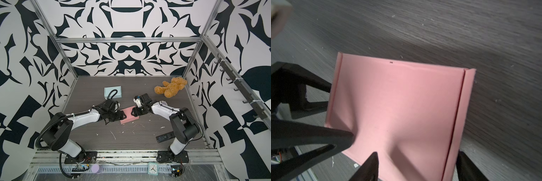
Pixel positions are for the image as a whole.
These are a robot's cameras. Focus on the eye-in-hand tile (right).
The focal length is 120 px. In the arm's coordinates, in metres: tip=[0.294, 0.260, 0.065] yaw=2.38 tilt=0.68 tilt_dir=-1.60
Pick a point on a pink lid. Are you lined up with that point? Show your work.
Pink lid: at (399, 102)
Where the gripper would land if lowered straight down: (416, 157)
Error right in the picture ~ -0.017 m
Error up in the picture ~ 0.040 m
Picture right, in the arm's axes = (cos(yaw), sin(yaw)) = (cos(2.38), sin(2.38)) = (-0.724, 0.690)
Picture up, in the arm's axes = (-sin(yaw), cos(yaw)) = (-0.690, -0.724)
Move = error right * picture right + error up * picture up = -0.017 * (-0.724, 0.690) + 0.040 * (-0.690, -0.724) = (-0.015, -0.041) m
Target = tip + move = (0.294, 0.260) + (-0.015, -0.041) = (0.279, 0.219) m
Distance to move = sqrt((-0.015)**2 + (-0.041)**2) = 0.044 m
Lined up (within 0.02 m)? 0.044 >= 0.02, so no
